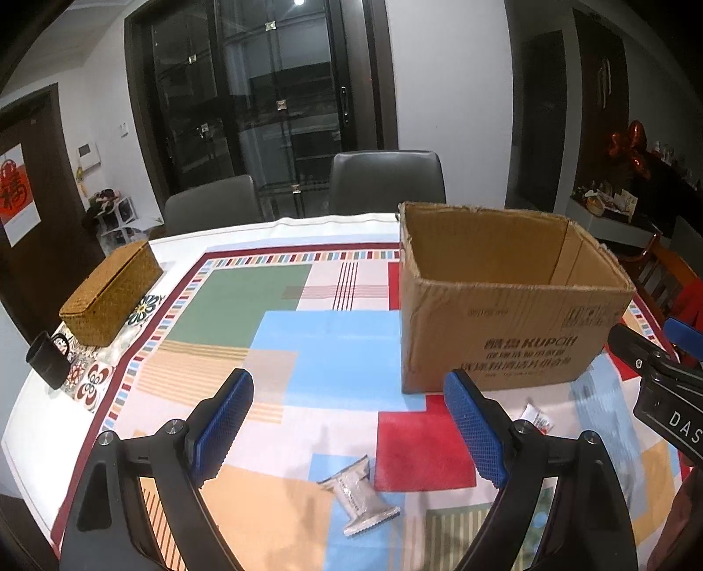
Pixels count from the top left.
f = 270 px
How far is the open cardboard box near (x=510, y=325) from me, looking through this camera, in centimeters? Approximately 18.4 centimeters.
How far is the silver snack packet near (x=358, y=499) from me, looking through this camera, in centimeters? Approximately 17.2 centimeters.
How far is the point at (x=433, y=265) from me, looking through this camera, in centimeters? Approximately 32.2 centimeters.
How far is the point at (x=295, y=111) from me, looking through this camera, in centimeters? Approximately 114.6 centimeters.
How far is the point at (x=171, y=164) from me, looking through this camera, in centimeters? Approximately 137.7 centimeters.
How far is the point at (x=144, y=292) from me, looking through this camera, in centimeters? Approximately 47.9 centimeters.
